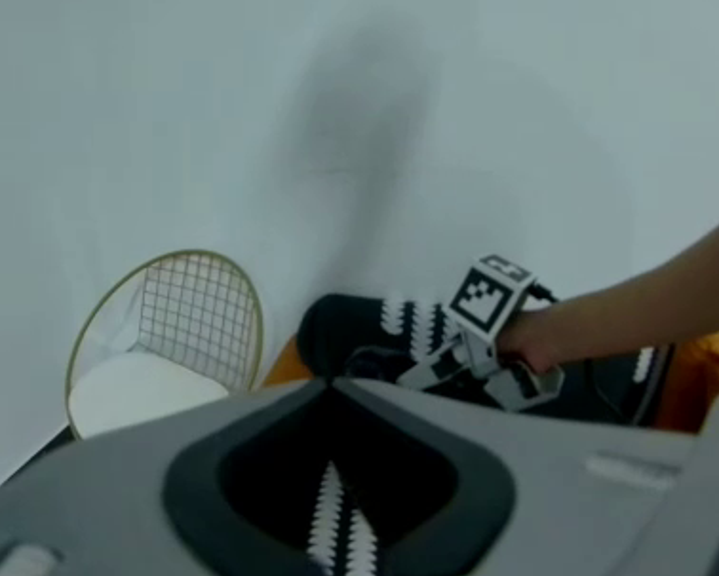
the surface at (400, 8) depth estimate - 36.4 centimeters.
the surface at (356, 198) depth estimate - 50.5 centimeters.
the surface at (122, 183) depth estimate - 47.7 centimeters.
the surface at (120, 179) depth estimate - 47.4 centimeters.
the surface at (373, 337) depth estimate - 54.9 centimeters.
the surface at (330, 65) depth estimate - 40.8 centimeters.
